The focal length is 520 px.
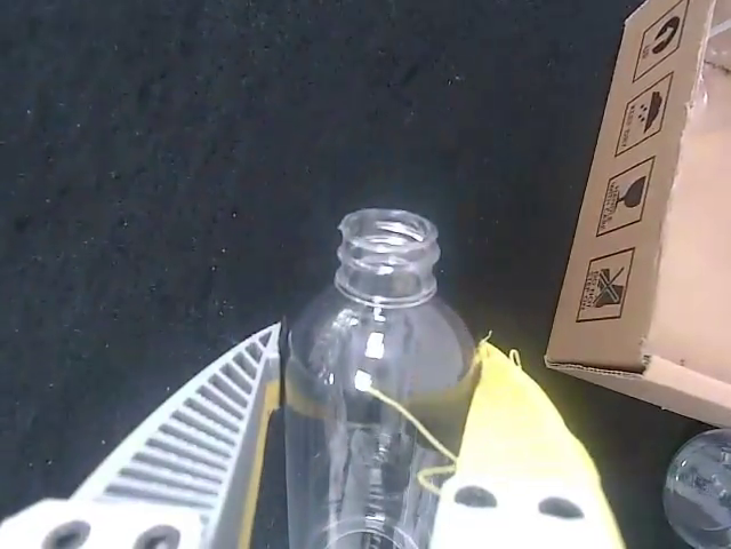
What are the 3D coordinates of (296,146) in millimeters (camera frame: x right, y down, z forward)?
(-20, -44, 190)

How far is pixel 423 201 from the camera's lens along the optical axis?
0.636ft

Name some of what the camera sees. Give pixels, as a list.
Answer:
- held bottle (383, 287)

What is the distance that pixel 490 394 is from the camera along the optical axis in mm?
106

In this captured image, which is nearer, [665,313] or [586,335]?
[586,335]

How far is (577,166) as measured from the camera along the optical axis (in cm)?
20.5

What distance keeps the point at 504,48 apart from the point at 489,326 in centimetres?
11.2

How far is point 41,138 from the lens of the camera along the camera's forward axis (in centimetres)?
17.8

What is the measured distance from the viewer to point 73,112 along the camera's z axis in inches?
7.13

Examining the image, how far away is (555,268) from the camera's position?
196 mm

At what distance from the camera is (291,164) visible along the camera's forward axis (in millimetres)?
189

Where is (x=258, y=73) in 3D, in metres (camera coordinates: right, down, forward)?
(-0.034, -0.072, 0.193)

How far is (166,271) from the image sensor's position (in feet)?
0.578

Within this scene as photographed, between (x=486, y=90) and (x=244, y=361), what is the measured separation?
0.490 ft

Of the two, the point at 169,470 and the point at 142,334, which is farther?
the point at 142,334

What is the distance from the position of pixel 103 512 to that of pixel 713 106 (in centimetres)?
25.8

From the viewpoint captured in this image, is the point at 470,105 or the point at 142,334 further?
the point at 470,105

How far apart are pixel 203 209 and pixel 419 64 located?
0.101m
